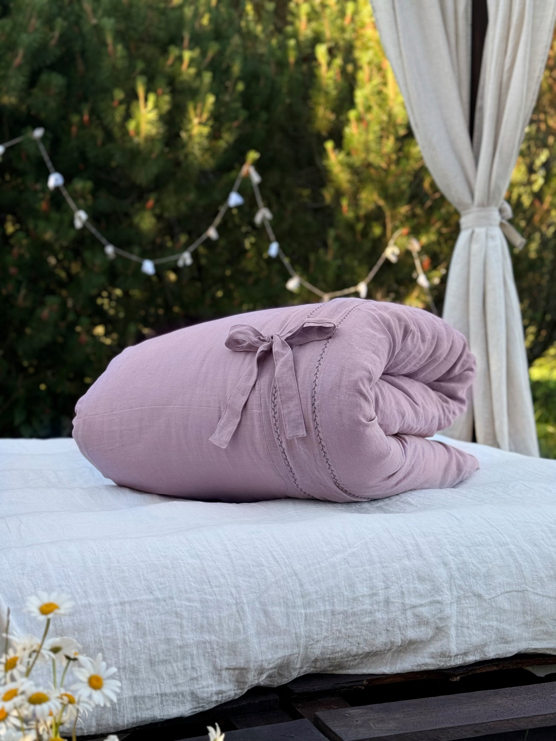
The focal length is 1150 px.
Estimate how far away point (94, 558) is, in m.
1.363
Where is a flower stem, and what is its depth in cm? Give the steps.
Location: (39, 647)
Edge pixels: (27, 675), (49, 618)
Size in the image = sqrt((49 - 27)^2 + (675 - 618)^2) = 61 px
Actual size: about 5.7 cm
Distance = focal length * actual size / size in the image = 1150 * 5.7 / 61 = 107.5 cm
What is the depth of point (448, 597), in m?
1.448
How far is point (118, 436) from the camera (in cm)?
178.3
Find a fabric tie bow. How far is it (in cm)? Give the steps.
Location: (282, 374)
Edge pixels: (224, 447), (307, 321)
Size in the image = sqrt((307 - 224)^2 + (447 - 321)^2) = 151 px
Actual size: about 21.7 cm
Distance = focal length * actual size / size in the image = 1150 * 21.7 / 151 = 165.3 cm
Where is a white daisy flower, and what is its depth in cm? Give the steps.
Location: (95, 681)
Edge pixels: (79, 655), (109, 706)
Size in the image = sqrt((109 - 79)^2 + (706 - 655)^2) = 59 px
Actual size: about 5.4 cm
Distance = focal length * actual size / size in the image = 1150 * 5.4 / 59 = 105.3 cm
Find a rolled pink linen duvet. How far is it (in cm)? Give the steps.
Location: (284, 405)
Edge pixels: (73, 423), (467, 387)
Size in the image = sqrt((467 - 73)^2 + (423 - 387)^2) = 396 px
Actual size: about 58.8 cm
Distance = focal length * actual size / size in the image = 1150 * 58.8 / 396 = 170.8 cm
